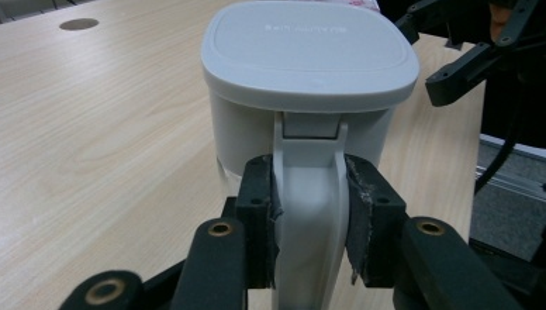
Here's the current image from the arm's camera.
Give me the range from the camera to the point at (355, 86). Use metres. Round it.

It's about 0.08 m away.

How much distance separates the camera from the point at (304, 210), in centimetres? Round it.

About 9 cm from the camera.

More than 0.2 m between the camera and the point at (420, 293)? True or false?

False

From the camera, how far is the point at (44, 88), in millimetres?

Around 296 mm.

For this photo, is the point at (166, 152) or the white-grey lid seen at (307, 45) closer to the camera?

Closer: the white-grey lid seen at (307, 45)

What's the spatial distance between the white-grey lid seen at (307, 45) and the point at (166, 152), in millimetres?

It comes to 165 mm.

